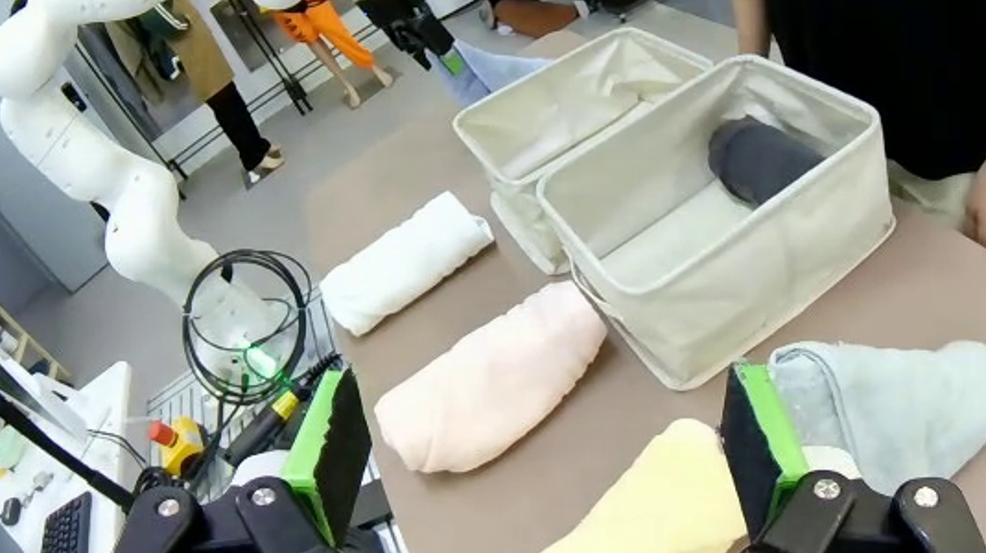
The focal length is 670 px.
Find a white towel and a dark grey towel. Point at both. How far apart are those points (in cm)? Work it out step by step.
White towel: pixel (406, 258), depth ~ 79.2 cm
Dark grey towel: pixel (762, 157), depth ~ 65.1 cm
Difference across the image ~ 40.4 cm
Depth difference = 79.2 - 65.1 = 14.1 cm
Distance = sqrt(difference across the image**2 + depth difference**2) = sqrt(40.4**2 + 14.1**2) = 42.8 cm
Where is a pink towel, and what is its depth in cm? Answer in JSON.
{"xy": [496, 376], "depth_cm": 58.6}
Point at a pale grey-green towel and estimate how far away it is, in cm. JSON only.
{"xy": [900, 400], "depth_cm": 34.9}
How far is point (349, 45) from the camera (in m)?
3.861
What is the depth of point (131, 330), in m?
2.968
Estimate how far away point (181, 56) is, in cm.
318.2
